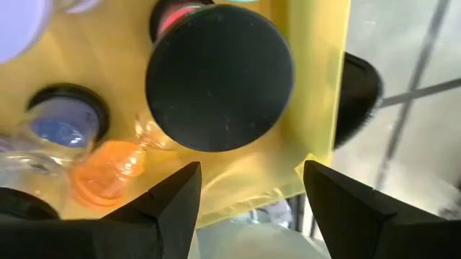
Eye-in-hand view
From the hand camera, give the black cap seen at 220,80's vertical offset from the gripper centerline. Up: 45 mm.
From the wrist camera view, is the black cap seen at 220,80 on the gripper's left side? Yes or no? Yes.
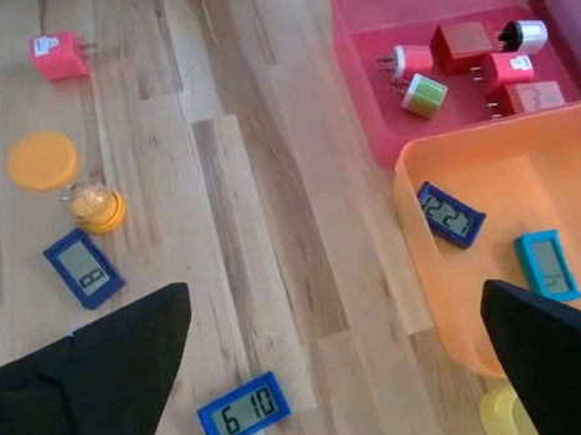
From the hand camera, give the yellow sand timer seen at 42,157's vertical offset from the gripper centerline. Up: 3 mm.
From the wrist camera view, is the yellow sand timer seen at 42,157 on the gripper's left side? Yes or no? Yes.
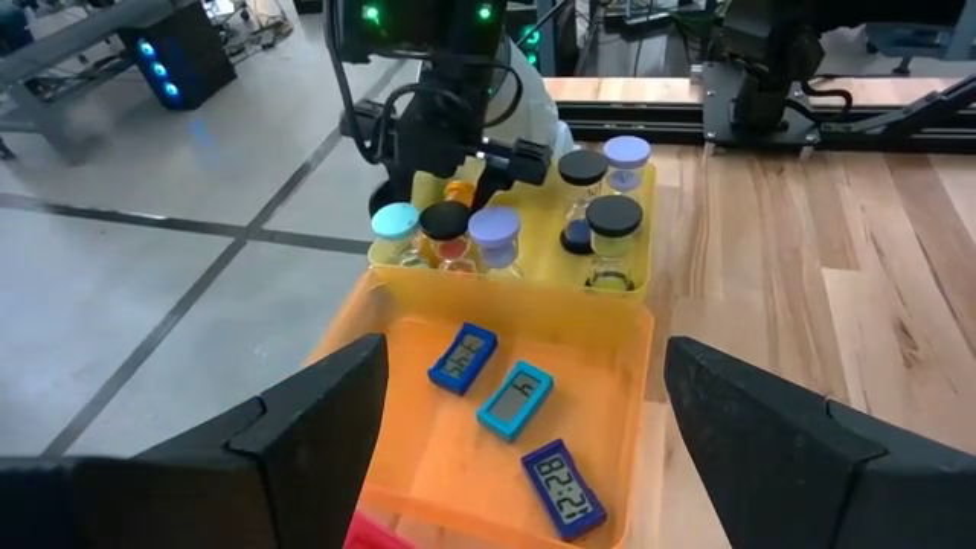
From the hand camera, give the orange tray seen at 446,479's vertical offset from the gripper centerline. Down: 215 mm.
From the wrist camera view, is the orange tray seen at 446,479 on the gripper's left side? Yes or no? Yes.
